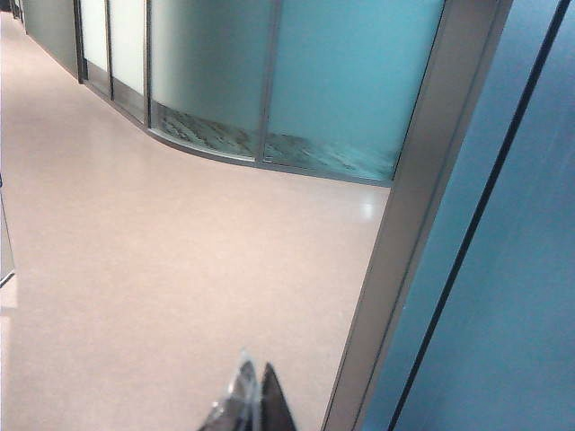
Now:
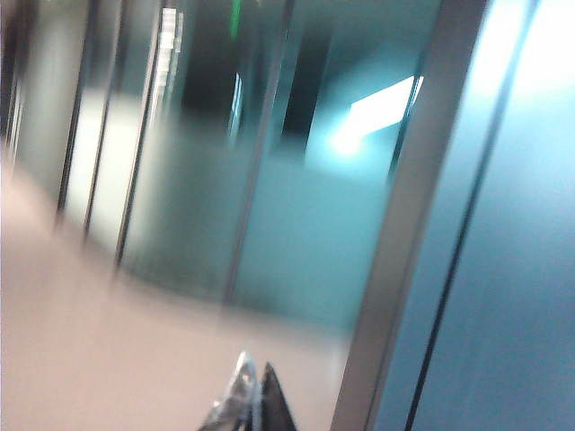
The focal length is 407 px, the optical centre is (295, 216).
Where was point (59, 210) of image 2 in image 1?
[80, 70]
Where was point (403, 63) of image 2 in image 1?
out of view
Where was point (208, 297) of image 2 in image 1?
[242, 151]
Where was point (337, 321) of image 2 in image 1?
[372, 169]
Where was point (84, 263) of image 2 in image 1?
[116, 123]
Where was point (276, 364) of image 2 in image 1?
[313, 210]
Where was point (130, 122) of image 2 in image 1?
out of view
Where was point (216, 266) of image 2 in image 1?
[247, 118]
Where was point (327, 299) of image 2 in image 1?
[362, 147]
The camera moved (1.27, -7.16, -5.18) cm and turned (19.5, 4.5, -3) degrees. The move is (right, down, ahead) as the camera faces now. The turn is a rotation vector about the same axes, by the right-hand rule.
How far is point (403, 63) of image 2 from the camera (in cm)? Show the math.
Match in image 1: out of view, so can't triangulate
Depth ~ 253.6 cm
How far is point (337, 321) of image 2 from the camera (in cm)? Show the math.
Match in image 1: (372, 169)
Lens distortion: small
With the camera's turn undone = (372, 169) rotated by (-19.5, -4.5, 3) degrees = (339, 312)
Parallax in y = 312 - 321 = -9 px, too small to triangulate
Depth ~ 279.5 cm
